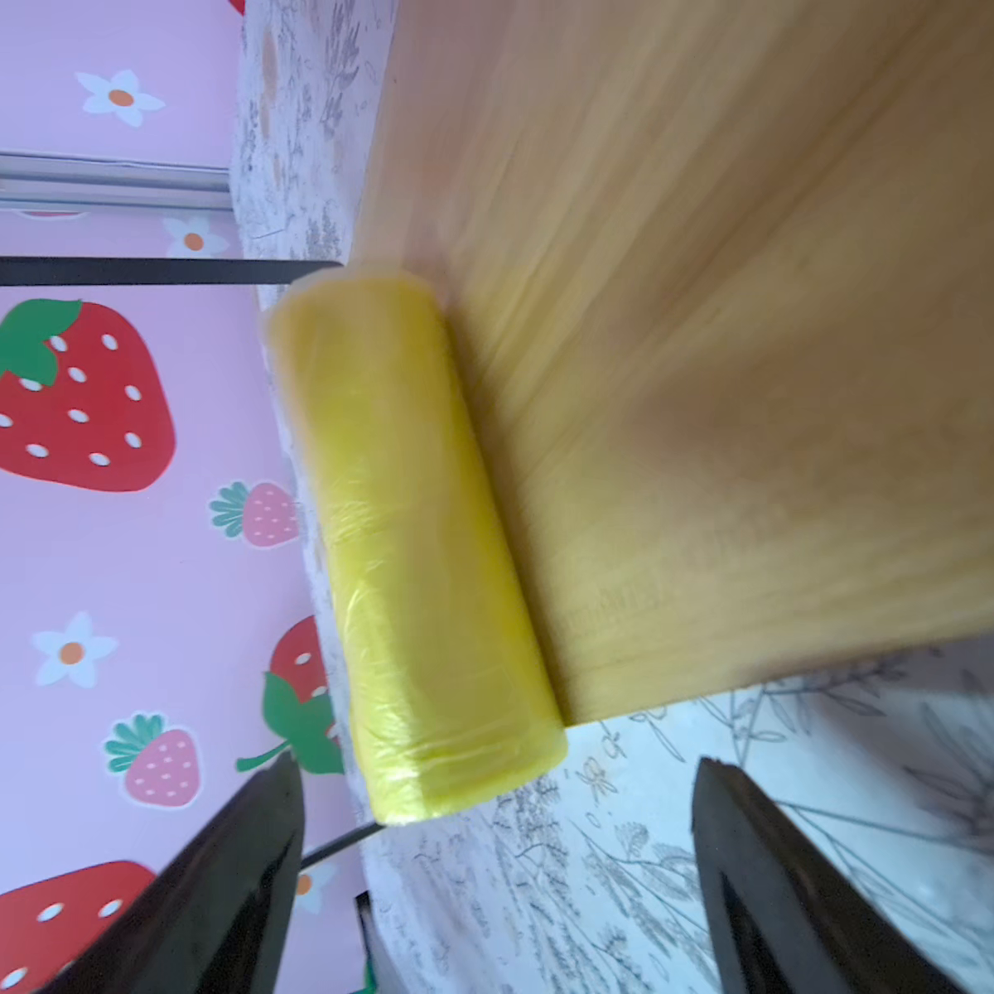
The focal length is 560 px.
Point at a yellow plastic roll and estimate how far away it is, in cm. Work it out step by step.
Location: (455, 719)
Edge pixels: (322, 273), (477, 802)
Span in the image = sqrt((477 - 322)^2 + (802 - 273)^2) = 551 px
Physical span ≈ 13.7 cm
Depth = focal length * physical span / span in the image = 560 * 13.7 / 551 = 13.9 cm
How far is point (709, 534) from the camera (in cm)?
10.8
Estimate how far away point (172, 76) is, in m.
0.47
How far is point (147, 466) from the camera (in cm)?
55.4
